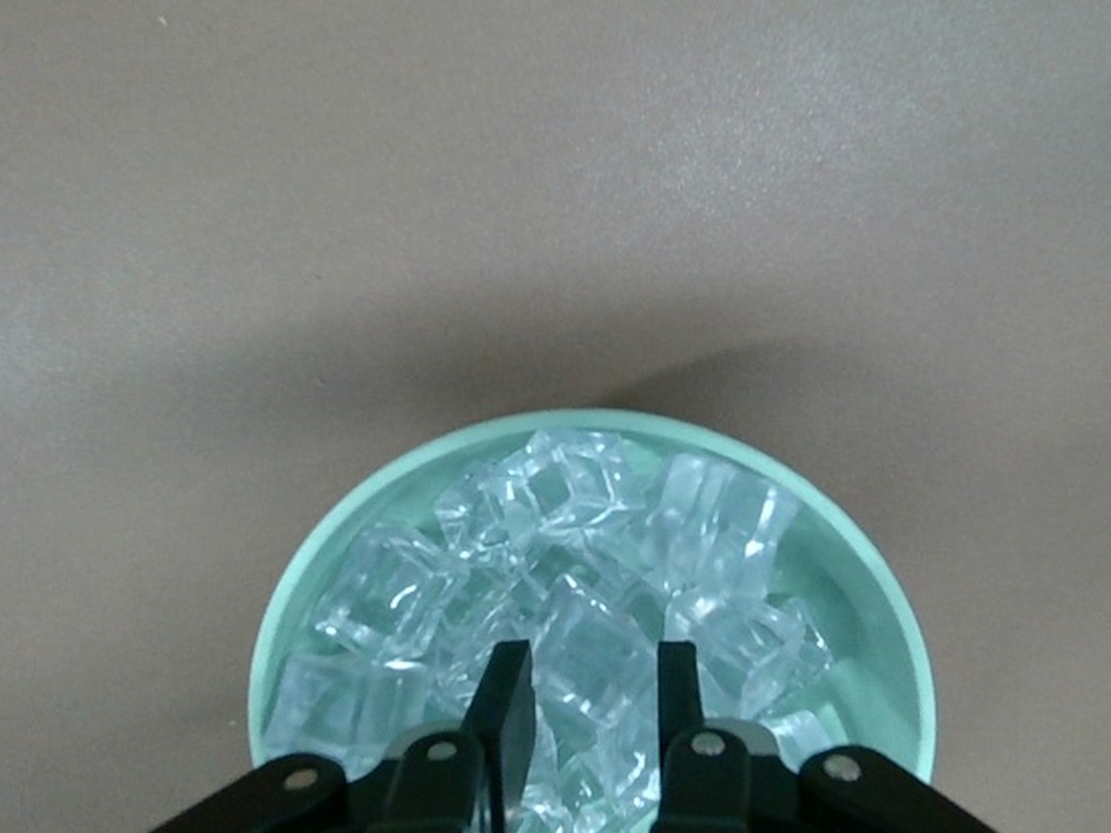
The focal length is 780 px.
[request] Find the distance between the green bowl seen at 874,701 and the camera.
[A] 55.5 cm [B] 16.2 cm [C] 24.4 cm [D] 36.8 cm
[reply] B
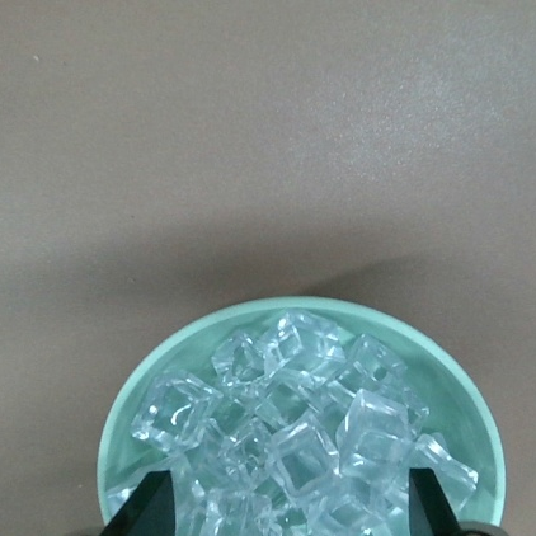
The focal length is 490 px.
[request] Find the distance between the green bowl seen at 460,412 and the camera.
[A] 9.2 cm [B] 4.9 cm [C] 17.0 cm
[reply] C
